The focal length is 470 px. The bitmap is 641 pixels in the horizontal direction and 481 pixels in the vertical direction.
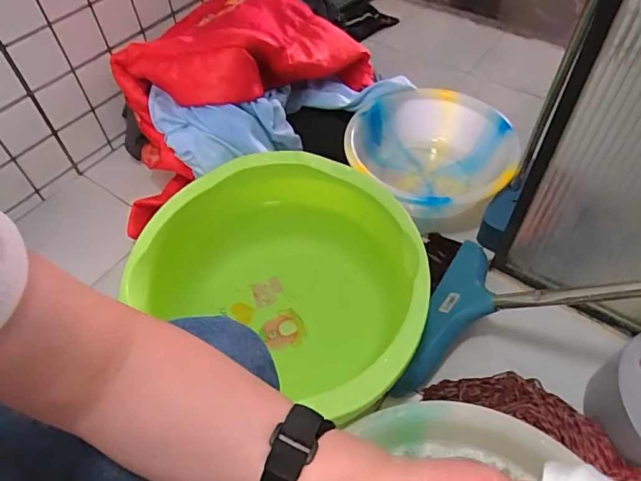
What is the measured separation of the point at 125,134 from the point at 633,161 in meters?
0.996

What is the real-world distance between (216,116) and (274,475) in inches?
28.06

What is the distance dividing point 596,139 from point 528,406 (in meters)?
0.396

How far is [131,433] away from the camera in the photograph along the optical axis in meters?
0.274

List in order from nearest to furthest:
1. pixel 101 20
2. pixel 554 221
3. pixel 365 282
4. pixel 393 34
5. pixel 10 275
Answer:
pixel 10 275 < pixel 554 221 < pixel 365 282 < pixel 101 20 < pixel 393 34

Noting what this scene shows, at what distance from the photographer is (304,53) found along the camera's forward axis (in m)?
0.937

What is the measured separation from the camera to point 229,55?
2.652 feet

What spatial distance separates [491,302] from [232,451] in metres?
0.582

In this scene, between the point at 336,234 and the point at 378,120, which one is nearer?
the point at 336,234

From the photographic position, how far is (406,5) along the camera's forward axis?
149.6 centimetres

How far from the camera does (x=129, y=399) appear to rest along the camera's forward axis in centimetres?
27.2

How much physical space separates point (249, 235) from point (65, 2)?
1.819ft

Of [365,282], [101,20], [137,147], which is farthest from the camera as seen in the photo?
[137,147]

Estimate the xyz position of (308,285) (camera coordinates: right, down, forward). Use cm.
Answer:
(-2.2, 8.6, 89.3)

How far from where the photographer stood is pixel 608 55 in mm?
578

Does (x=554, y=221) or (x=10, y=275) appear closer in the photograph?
(x=10, y=275)

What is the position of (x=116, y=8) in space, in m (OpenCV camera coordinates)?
(-0.416, -0.474, 0.955)

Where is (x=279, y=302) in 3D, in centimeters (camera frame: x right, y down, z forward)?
(-7.5, 11.3, 85.0)

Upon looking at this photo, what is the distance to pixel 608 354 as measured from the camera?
2.593ft

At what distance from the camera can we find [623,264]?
28.86 inches

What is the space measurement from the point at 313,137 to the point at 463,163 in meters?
0.345

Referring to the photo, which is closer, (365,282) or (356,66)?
(365,282)

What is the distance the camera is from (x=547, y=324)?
83.1 centimetres
